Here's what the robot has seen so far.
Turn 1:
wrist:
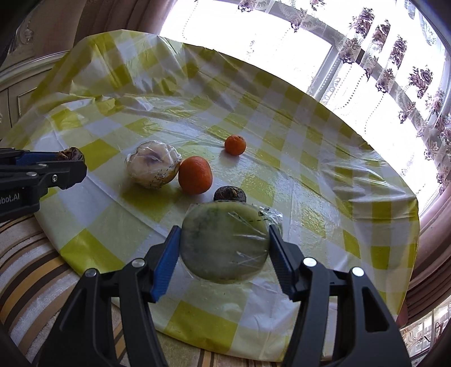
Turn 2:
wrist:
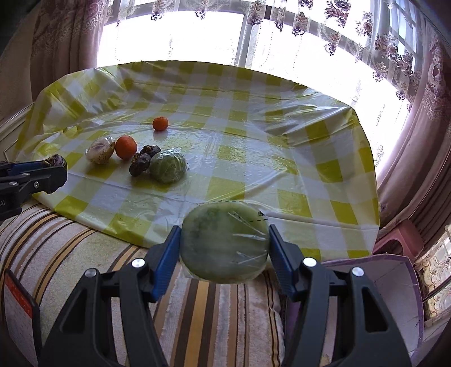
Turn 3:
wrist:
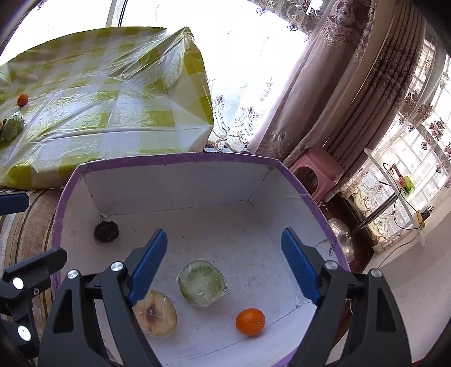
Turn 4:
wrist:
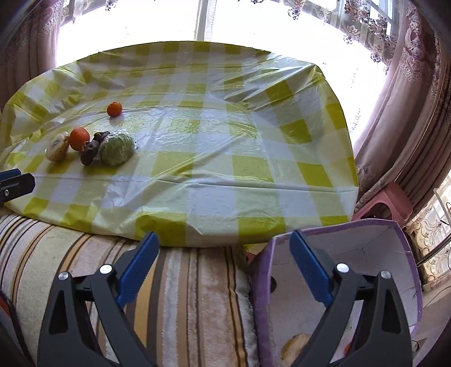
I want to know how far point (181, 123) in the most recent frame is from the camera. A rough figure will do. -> 32 centimetres.
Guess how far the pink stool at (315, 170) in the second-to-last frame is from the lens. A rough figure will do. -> 92 centimetres.
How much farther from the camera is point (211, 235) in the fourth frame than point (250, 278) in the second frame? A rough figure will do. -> 8 centimetres.
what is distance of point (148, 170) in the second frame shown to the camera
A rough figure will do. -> 25 centimetres.
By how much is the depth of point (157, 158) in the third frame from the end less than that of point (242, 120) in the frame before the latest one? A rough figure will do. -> 81 centimetres.
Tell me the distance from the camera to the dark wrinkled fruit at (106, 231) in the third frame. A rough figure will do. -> 20 centimetres.
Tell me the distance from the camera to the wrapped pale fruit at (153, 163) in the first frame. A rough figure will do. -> 18 centimetres.
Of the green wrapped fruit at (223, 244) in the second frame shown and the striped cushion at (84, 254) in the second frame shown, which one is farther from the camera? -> The striped cushion.
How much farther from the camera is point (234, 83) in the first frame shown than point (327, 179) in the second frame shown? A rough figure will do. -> 16 centimetres.
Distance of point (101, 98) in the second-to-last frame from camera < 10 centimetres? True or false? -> False.
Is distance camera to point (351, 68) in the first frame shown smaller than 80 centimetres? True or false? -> True.
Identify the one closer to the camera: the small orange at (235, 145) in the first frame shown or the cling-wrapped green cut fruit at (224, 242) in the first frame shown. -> The cling-wrapped green cut fruit.
